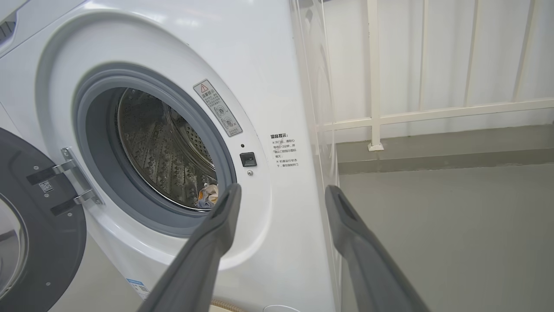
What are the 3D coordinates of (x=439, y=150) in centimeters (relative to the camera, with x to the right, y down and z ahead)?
(68.5, -1.7, 87.5)

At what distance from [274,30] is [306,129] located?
0.352 ft

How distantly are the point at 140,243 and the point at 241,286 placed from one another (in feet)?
0.83

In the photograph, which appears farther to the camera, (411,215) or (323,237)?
(411,215)

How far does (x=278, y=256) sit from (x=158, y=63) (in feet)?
1.10

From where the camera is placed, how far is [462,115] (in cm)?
84.7

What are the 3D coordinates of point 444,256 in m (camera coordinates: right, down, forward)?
(0.456, 0.277, 0.556)

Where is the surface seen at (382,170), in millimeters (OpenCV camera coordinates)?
(469, 72, 932)

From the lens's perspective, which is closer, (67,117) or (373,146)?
(67,117)

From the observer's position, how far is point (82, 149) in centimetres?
38.4

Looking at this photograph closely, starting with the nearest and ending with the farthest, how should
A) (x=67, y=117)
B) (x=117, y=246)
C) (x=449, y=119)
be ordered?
(x=67, y=117)
(x=117, y=246)
(x=449, y=119)

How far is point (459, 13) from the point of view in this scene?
717mm

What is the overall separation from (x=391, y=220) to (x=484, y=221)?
0.875 ft

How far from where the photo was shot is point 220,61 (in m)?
0.23

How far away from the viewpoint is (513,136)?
836mm

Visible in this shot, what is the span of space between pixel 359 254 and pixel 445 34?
102.8 cm

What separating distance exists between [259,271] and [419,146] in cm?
89.3

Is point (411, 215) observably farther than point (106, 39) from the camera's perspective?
Yes

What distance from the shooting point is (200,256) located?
6.6 cm

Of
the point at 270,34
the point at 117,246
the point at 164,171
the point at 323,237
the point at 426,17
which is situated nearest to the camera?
the point at 270,34

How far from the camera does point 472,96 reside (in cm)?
82.0

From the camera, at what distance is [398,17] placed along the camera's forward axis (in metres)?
0.77

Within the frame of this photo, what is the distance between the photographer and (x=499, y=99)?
798 mm
